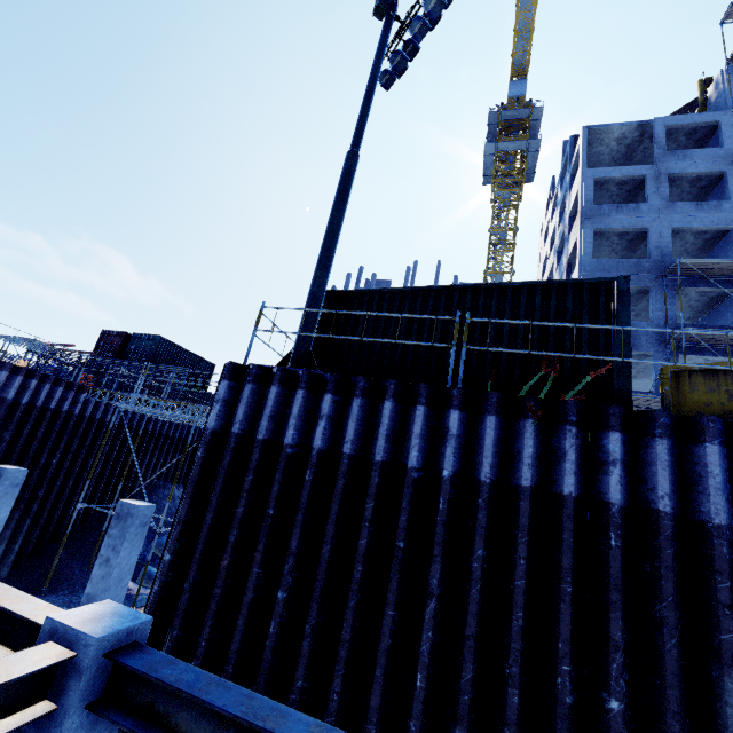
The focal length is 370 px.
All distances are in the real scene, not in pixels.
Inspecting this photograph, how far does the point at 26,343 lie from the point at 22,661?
93.7 feet

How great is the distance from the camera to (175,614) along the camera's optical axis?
17.6 feet

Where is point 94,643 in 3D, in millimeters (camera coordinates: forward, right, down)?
(3000, -2227, 2264)

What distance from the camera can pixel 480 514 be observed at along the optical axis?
4.76 meters

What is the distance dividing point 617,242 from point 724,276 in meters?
6.14

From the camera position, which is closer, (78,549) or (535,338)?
(535,338)

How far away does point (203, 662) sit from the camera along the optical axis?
505 cm

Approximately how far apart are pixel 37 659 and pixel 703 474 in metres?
6.77

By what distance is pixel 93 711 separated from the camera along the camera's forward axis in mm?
2939

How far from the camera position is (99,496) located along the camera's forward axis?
17.3 meters

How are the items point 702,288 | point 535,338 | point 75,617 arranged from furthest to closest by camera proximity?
point 702,288
point 535,338
point 75,617

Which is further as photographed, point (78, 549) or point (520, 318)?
point (78, 549)

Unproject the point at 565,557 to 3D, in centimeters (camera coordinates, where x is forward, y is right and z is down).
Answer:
(438, 237, 228)

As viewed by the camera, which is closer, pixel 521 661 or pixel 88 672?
pixel 88 672

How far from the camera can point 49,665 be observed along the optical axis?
2807 millimetres

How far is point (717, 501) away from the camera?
419 centimetres

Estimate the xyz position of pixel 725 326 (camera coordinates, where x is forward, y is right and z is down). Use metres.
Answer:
(18.89, 18.51, -2.04)

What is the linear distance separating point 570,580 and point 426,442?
7.58 ft

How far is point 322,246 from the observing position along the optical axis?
794cm

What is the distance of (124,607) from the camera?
3633 millimetres

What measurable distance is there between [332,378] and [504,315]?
3503mm

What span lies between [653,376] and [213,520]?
22014mm

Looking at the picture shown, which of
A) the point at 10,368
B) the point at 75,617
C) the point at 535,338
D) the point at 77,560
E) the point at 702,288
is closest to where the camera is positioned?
the point at 75,617
